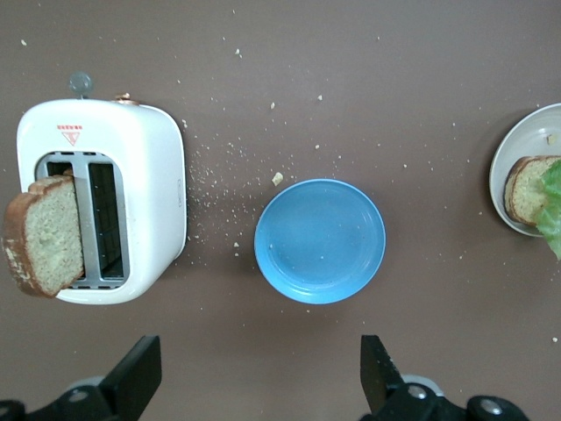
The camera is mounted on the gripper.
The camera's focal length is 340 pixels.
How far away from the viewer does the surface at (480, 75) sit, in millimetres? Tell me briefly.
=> Depth: 482 millimetres.
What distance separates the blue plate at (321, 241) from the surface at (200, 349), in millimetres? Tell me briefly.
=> Straight line: 277 millimetres.
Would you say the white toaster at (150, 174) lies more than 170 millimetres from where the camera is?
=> yep
